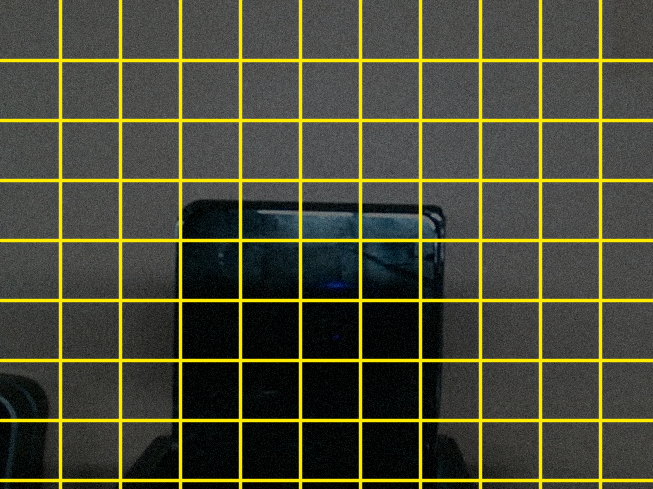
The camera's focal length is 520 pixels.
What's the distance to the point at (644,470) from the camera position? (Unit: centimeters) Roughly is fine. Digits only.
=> 15
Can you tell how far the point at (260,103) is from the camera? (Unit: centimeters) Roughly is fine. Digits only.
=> 15
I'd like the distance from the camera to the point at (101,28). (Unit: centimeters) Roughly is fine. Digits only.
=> 15
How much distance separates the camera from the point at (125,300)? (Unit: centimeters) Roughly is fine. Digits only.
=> 15
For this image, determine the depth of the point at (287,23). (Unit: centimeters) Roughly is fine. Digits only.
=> 15
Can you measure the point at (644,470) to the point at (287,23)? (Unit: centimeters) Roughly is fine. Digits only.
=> 16
